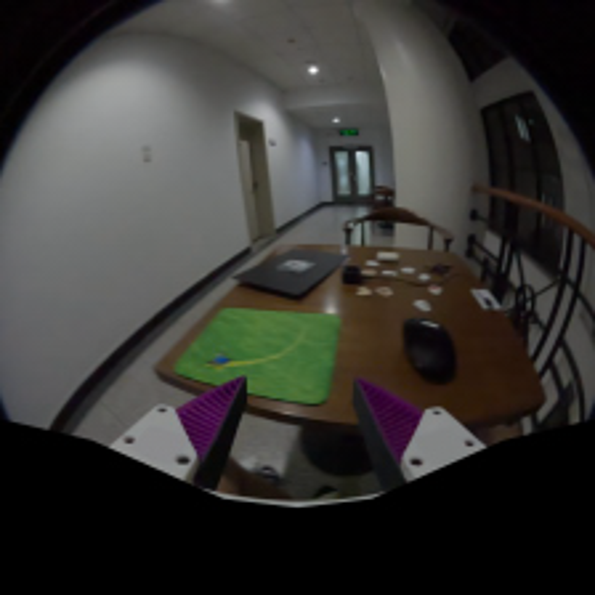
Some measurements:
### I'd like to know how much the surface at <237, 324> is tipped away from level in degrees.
0

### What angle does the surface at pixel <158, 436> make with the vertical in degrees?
64

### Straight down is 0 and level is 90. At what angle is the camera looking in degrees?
61

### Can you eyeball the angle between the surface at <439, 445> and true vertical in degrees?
65

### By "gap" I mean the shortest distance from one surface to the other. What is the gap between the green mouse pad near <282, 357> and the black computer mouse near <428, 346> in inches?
4.1

